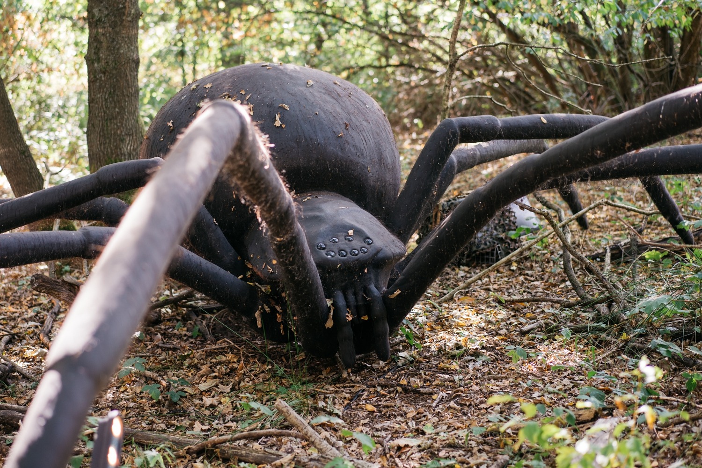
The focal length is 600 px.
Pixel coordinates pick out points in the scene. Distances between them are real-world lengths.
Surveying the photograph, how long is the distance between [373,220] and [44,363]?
77.4 inches

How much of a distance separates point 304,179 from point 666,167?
5.41 feet

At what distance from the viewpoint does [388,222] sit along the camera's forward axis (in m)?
3.05

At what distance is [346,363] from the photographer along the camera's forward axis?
2.59 m

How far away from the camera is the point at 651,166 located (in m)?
2.60

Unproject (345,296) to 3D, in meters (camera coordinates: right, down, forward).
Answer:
(-0.03, 0.27, 2.57)

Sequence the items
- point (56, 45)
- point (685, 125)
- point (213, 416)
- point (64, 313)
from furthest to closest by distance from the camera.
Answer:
1. point (56, 45)
2. point (64, 313)
3. point (213, 416)
4. point (685, 125)

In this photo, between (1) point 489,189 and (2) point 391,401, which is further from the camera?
(2) point 391,401

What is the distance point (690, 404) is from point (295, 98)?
223cm

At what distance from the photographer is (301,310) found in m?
2.40

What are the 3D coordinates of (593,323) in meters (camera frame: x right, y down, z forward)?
(1.26, 0.46, 3.11)

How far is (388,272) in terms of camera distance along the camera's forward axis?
2756 mm

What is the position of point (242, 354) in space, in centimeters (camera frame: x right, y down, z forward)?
(-57, 63, 312)

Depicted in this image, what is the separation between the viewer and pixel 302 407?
245 cm

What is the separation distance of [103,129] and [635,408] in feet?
13.6

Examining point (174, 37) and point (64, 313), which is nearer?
point (64, 313)

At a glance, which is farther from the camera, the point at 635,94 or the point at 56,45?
the point at 56,45

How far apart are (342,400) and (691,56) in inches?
274

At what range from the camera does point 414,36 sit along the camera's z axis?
888 cm

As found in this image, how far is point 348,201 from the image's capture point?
296 centimetres

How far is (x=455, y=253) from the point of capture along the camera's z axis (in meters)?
2.34

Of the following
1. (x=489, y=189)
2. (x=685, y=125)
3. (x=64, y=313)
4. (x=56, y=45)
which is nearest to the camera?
(x=685, y=125)

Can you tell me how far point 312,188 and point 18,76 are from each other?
297 inches
